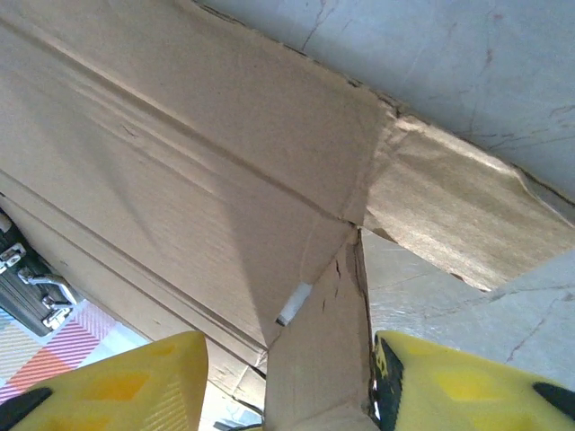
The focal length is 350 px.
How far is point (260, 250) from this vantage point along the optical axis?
159 mm

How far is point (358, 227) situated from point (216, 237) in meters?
0.08

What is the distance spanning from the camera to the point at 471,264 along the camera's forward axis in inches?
4.05

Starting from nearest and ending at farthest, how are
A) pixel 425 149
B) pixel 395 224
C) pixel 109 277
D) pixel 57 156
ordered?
1. pixel 425 149
2. pixel 395 224
3. pixel 57 156
4. pixel 109 277

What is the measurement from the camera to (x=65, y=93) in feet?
0.51

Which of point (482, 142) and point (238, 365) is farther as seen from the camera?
point (238, 365)

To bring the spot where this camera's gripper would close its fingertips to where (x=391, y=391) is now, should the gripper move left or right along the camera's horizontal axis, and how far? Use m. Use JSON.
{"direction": "right", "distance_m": 0.023}

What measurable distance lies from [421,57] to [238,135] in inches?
2.43

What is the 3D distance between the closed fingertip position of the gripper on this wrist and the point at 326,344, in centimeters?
3.6

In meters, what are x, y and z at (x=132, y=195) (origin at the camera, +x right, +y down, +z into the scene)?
(-0.081, -0.012, 0.189)

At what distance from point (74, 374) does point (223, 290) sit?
0.14 metres

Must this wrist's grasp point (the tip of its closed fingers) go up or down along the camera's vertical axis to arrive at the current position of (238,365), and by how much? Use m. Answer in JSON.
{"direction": "down", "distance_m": 0.094}

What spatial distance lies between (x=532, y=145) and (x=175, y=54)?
3.86 inches

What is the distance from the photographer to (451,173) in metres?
0.09

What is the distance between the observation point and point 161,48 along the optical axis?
4.27 inches

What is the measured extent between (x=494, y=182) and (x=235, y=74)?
0.07 m

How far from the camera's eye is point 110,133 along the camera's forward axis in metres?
0.16

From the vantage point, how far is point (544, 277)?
94mm

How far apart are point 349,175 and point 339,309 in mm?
46

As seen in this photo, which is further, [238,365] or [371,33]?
[238,365]

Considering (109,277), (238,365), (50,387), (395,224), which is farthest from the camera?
(109,277)

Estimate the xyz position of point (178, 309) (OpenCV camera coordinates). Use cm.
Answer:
(-8.6, 7.6, 28.9)

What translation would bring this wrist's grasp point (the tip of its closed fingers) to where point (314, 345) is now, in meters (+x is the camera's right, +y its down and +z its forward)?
(0.011, 0.016, 0.048)

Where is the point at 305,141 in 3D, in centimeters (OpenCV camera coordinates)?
(0.7, -2.2, 10.4)

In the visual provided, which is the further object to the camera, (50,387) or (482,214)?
(482,214)

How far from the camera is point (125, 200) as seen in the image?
0.20 m

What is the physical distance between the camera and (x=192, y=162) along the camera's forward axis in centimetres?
14.0
